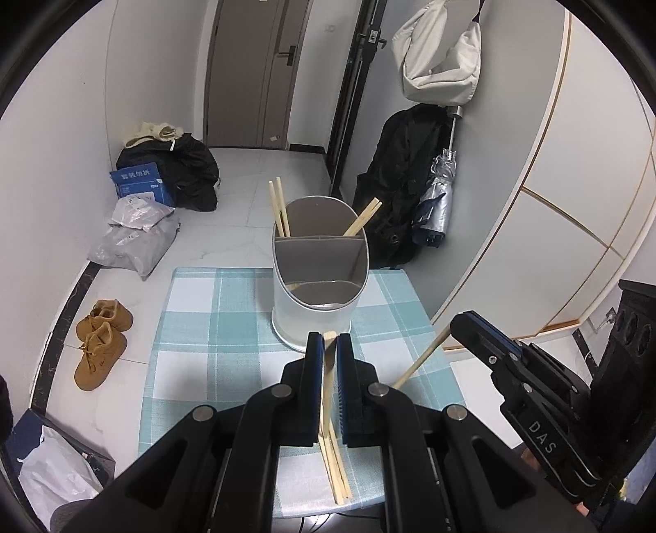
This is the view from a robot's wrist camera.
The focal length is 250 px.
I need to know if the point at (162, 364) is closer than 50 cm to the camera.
yes
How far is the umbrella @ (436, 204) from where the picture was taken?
48.5 cm
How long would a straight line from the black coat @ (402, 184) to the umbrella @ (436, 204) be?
8.9 cm
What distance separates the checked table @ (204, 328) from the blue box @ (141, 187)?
109.4 cm
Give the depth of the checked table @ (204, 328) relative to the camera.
32.8 cm
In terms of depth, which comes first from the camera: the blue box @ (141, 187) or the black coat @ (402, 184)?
the black coat
